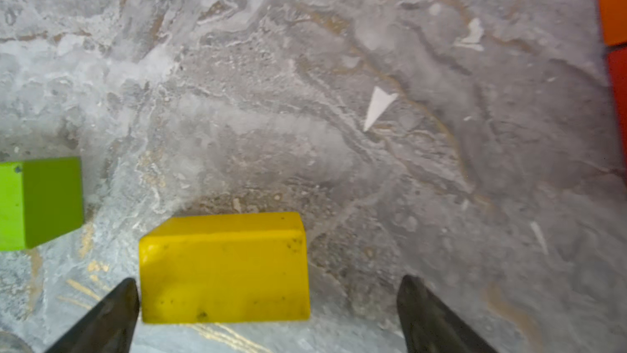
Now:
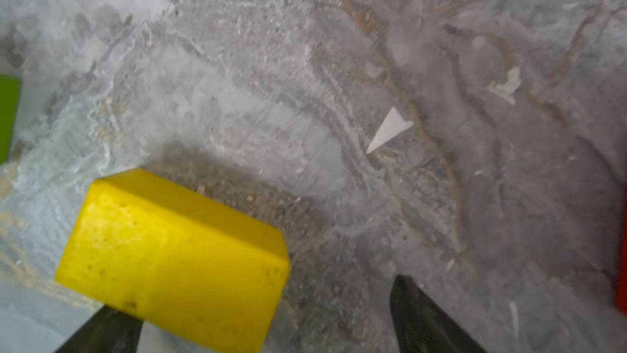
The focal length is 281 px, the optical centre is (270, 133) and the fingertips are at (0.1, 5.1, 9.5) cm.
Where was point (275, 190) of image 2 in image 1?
[296, 184]
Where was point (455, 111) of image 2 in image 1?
[431, 72]
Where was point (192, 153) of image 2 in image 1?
[222, 174]
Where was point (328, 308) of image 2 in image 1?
[367, 271]
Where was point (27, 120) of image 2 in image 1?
[91, 187]
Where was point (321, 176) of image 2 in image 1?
[331, 162]
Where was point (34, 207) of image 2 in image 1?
[112, 252]
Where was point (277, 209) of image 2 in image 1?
[302, 200]
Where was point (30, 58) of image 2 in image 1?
[82, 138]
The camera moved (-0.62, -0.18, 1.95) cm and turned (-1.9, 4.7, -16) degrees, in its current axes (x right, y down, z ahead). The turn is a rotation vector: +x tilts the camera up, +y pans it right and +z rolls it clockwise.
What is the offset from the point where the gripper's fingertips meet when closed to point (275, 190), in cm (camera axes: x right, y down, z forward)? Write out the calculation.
Same point in image 1: (296, 184)
Lens distortion: small, but non-square pixels can throw off triangulation
Depth ≈ 10.4 cm
Right of the camera ≈ 0.2 cm
Down from the camera ≈ 1.9 cm
From the fingertips = (right, down, depth) − fingertips = (0.2, 1.9, 10.4) − (0.1, 5.1, 9.5) = (0.1, -3.2, 0.9) cm
Would closing now pinch that exact spot? no
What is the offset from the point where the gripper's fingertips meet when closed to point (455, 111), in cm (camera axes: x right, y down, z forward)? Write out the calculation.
Same point in image 1: (431, 72)
Lens distortion: small
Without the rotation = (431, 72) rotated by (1.9, -4.7, 16) degrees = (414, 107)
Disparity in x = 414 − 455 = -41 px
Pixels from centre = 414 − 270 = 144 px
Depth = (focal length × move right − pixels from centre × move ahead) ÷ disparity = (281 × (-0.62) − 144 × 1.95) ÷ (-41) = (-174.22 − 280.8) ÷ (-41) = -455.02 ÷ (-41) = 11.1 cm
Right of the camera = (x − centre x) × depth ÷ focal length = (455 − 270) × 11.1 ÷ 281 = 7.3 cm
Down from the camera = (y − centre y) × depth ÷ focal length = (111 − 133) × 11.1 ÷ 281 = -0.9 cm
From the fingertips = (right, down, depth) − fingertips = (7.3, -0.9, 11.1) − (0.1, 5.1, 9.5) = (7.2, -6.0, 1.6) cm
Would closing now pinch that exact spot? no
